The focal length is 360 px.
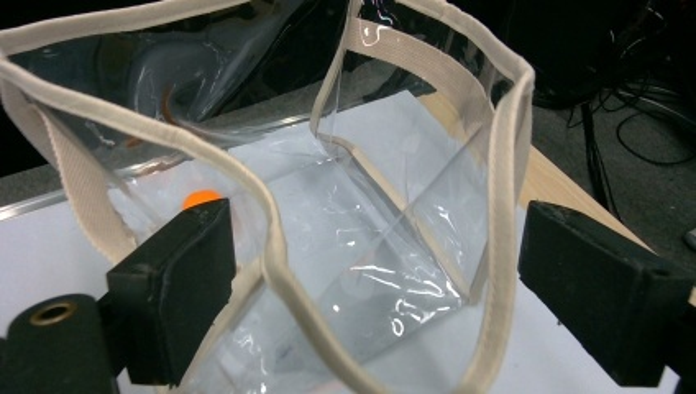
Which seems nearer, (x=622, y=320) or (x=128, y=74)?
(x=622, y=320)

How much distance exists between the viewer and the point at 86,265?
0.317 metres

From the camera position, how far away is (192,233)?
0.242 feet

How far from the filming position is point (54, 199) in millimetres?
357

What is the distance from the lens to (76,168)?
184 millimetres

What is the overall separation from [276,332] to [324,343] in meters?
0.193

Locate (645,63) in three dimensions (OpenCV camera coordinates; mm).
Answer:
(1250, -561, 1477)

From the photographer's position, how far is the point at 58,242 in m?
0.330

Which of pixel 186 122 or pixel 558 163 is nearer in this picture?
pixel 186 122

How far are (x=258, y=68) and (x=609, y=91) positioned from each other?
1.710 m

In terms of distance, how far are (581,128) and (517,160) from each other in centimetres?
145.8

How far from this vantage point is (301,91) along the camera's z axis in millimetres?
319

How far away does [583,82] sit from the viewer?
1.379 metres

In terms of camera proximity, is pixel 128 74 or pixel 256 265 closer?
pixel 256 265

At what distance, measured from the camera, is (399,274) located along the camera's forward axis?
316 millimetres

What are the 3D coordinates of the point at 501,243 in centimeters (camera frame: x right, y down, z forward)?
(6.0, 1.8, 13.7)

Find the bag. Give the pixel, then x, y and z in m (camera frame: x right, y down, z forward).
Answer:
[411, 204], at (0.065, 0.007, 0.358)

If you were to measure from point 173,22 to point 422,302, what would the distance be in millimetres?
269

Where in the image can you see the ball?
(201, 197)
